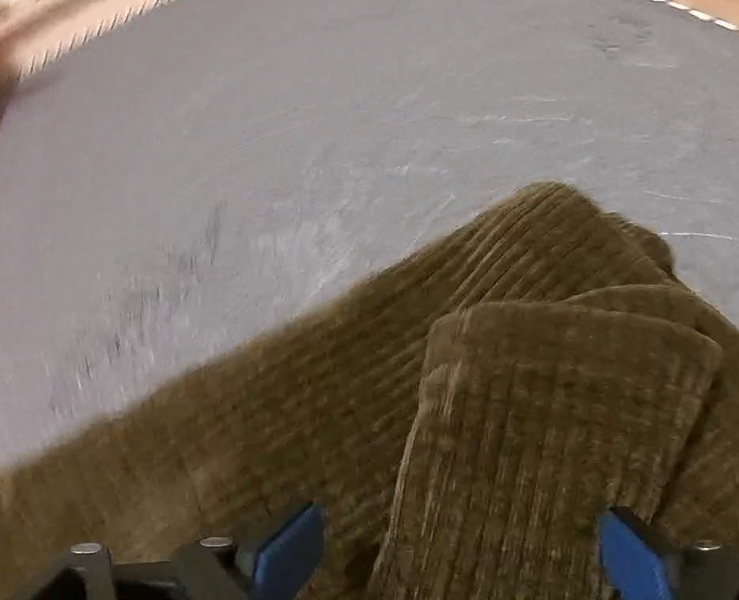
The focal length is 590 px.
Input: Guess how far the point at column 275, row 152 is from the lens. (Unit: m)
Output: 0.431 meters
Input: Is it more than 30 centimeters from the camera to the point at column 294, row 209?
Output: Yes
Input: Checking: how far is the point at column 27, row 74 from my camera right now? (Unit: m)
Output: 1.080 meters
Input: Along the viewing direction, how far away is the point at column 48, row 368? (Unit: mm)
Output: 324 millimeters
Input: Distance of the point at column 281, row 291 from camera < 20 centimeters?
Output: No
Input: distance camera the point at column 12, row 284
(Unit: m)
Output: 0.416 meters
